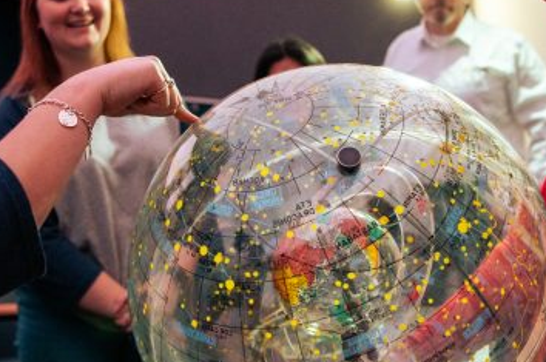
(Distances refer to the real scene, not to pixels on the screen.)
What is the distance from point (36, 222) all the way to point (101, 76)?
195 mm

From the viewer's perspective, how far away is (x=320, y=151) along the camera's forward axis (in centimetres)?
69

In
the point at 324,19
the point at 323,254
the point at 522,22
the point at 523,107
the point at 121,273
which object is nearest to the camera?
the point at 323,254

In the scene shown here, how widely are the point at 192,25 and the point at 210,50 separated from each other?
24 cm

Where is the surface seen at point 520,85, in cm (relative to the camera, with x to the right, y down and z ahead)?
(91, -35, 247)

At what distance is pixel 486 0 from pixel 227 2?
7.14 ft

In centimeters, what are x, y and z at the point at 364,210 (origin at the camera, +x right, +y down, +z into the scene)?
(9, 3, 66)

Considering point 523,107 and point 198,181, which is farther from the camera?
point 523,107

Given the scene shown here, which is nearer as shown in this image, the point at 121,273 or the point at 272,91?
the point at 272,91

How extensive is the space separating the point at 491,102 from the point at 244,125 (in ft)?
6.50

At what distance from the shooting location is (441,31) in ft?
8.85

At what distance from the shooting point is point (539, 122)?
242 cm

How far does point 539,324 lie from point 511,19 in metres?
2.63

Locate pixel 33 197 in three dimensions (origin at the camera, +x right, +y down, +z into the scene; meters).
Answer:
(-0.22, 0.02, 0.63)

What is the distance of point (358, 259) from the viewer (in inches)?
25.3

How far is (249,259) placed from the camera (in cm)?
66

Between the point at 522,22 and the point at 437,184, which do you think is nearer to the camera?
the point at 437,184

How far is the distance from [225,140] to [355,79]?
16 centimetres

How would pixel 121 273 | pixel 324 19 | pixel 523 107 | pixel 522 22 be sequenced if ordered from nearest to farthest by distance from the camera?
pixel 121 273
pixel 523 107
pixel 522 22
pixel 324 19

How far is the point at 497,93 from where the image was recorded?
98.0 inches

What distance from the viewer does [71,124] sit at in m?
0.67

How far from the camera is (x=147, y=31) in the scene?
508 centimetres

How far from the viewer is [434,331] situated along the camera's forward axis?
2.10 feet
